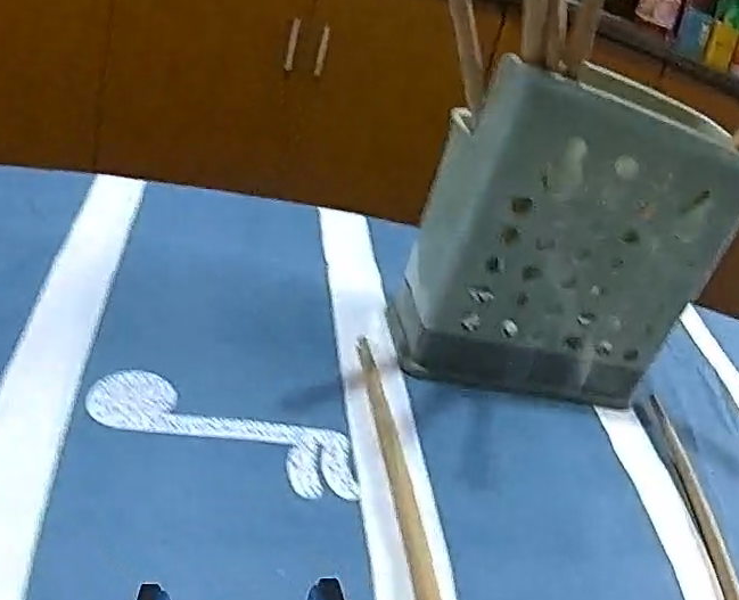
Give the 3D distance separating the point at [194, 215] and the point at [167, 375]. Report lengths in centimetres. 13.9 centimeters
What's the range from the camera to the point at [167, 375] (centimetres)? 25.9 centimeters
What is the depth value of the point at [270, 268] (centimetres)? 35.0 centimeters
